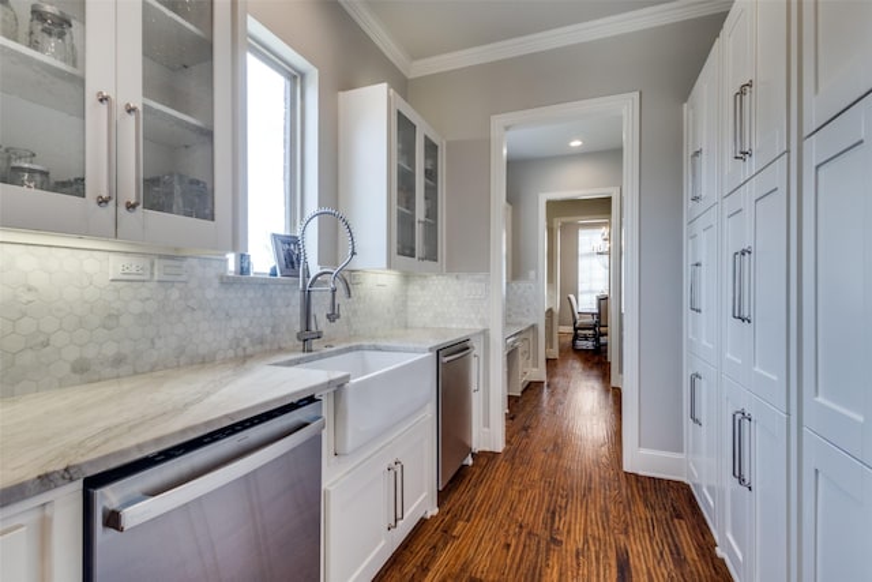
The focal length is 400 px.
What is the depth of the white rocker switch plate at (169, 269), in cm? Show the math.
Edges: (153, 269), (188, 269)
True span: about 12.0 cm
Apparent span = 188 - 153 = 35 px
Depth = focal length * true span / apparent span = 400 * 12.0 / 35 = 137.1 cm
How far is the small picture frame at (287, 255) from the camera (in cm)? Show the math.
Edges: (283, 233), (290, 276)
True span: about 21.0 cm
Apparent span = sqrt((290 - 283)^2 + (276 - 233)^2) = 44 px
Depth = focal length * true span / apparent span = 400 * 21.0 / 44 = 190.9 cm
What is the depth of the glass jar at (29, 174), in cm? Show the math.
Edges: (9, 172), (50, 178)
True span: about 8.5 cm
Apparent span = sqrt((50 - 9)^2 + (178 - 172)^2) = 41 px
Depth = focal length * true span / apparent span = 400 * 8.5 / 41 = 82.9 cm
